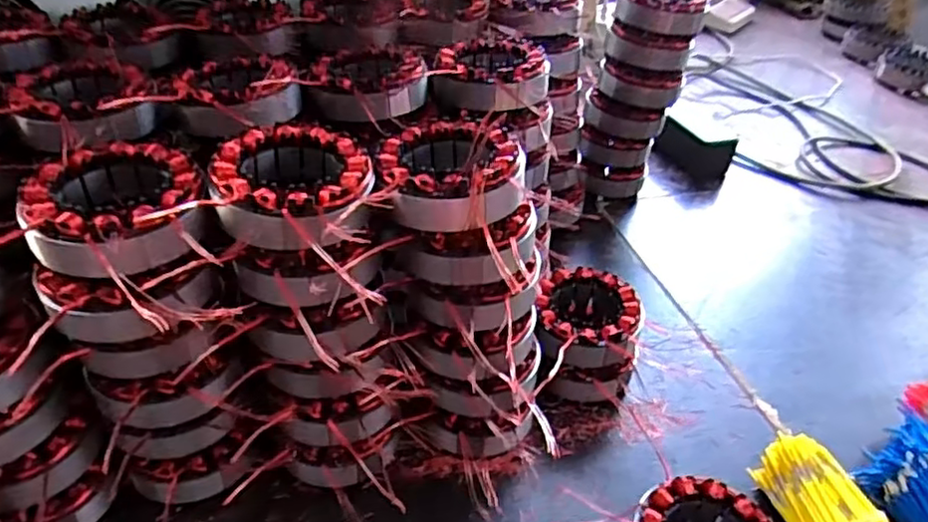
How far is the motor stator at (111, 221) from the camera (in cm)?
35.1
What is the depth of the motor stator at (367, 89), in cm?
50.0
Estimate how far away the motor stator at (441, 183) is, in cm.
39.6
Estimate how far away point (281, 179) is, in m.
0.35
